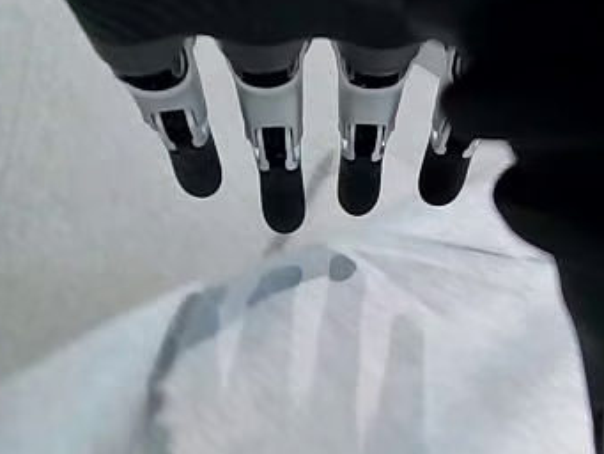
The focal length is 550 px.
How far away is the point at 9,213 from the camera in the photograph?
0.885 feet

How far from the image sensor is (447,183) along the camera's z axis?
170 millimetres

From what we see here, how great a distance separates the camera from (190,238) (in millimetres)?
291

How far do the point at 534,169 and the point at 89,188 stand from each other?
26.3 centimetres

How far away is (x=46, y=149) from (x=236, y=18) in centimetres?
23.8

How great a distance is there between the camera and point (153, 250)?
0.934 feet

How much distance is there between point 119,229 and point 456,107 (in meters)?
0.249

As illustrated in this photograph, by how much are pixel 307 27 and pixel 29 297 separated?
0.753 ft

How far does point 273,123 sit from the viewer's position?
5.97 inches

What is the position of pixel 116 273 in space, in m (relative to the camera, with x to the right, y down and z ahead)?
(-0.092, 0.024, 0.275)

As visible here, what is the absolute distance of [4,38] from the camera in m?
0.282

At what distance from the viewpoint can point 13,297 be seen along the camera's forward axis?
0.258 metres

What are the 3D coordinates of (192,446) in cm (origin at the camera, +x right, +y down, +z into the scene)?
(-3.7, 7.5, 18.4)

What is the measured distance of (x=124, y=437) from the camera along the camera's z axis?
18.2 centimetres

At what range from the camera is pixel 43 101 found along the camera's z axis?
0.287 metres

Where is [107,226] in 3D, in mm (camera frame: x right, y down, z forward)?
(-98, 0, 283)
